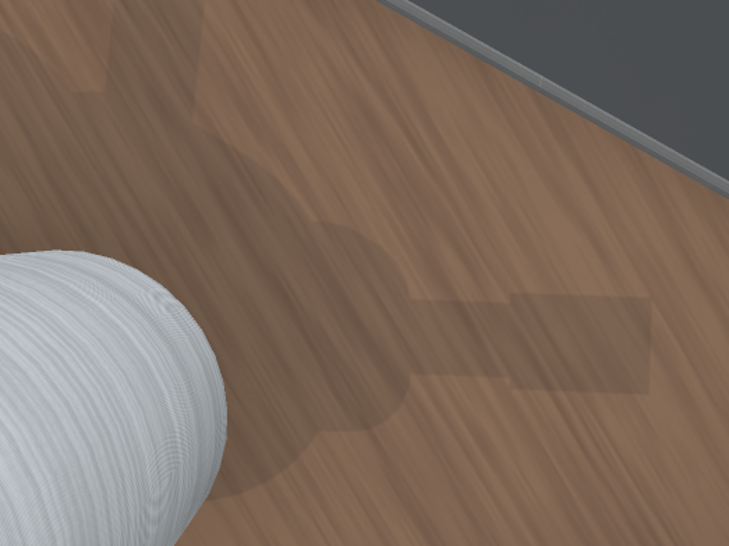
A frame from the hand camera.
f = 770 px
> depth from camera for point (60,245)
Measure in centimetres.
About 19 centimetres.
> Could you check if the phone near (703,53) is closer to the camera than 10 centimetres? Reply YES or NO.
NO
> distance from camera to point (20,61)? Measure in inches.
Around 7 inches.
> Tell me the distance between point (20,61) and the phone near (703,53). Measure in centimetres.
roughly 16 centimetres
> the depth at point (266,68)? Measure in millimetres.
That's 181 millimetres.
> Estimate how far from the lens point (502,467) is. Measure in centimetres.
That's 19 centimetres.
